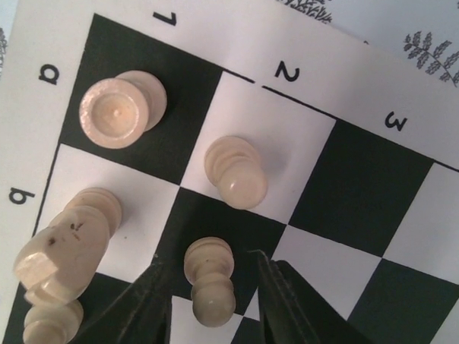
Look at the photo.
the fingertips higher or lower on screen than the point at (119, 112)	Lower.
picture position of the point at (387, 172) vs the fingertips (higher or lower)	Higher.
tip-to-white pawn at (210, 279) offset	Left by 0.3 cm, then up by 0.7 cm, then back by 0.7 cm.
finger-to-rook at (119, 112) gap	5.8 cm.
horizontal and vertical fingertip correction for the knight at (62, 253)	Left by 3.3 cm, then up by 2.5 cm.
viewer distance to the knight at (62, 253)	6.8 cm.
